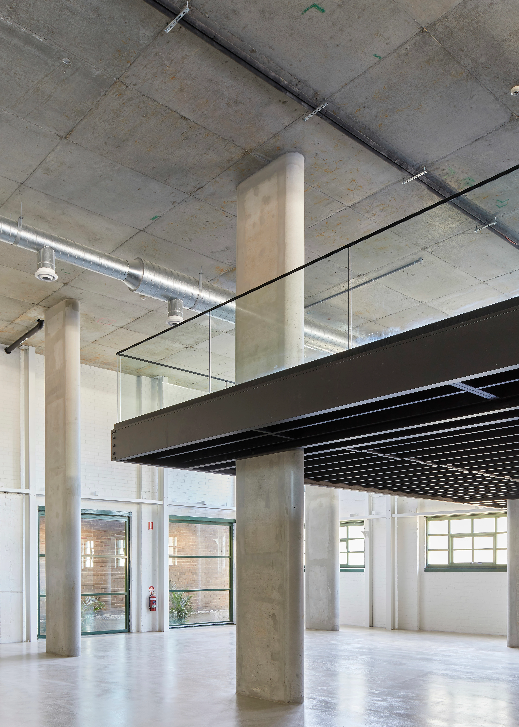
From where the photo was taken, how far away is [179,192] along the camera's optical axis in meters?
10.0

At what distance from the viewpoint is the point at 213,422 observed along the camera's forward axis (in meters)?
8.25

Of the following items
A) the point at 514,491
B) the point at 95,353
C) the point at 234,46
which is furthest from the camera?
the point at 95,353

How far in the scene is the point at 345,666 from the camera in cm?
1142

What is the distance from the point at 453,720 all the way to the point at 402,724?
0.62 metres

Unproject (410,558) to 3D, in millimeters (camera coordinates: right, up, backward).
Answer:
(4039, -5224, -19320)

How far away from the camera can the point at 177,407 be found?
29.5 feet

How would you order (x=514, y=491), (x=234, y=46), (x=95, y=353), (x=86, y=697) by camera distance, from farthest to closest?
(x=95, y=353) → (x=514, y=491) → (x=86, y=697) → (x=234, y=46)

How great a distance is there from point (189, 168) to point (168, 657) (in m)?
8.37

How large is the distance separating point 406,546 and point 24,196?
1397cm

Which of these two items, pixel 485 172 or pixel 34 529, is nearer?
pixel 485 172

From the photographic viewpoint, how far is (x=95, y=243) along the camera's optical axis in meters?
11.6

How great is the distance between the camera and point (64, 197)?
10095 millimetres

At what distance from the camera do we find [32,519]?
16372 millimetres

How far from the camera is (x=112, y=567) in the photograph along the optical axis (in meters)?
18.0

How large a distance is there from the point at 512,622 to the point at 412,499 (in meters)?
5.48

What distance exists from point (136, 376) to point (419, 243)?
486 centimetres

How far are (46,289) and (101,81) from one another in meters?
6.59

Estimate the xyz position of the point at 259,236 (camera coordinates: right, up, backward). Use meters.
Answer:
(0.01, 1.65, -9.29)

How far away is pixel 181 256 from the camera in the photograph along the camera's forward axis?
1214cm

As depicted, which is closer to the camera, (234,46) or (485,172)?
(234,46)

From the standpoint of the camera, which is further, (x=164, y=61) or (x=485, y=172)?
(x=485, y=172)

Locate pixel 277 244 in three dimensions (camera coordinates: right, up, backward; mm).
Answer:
(228, 1505, -9003)
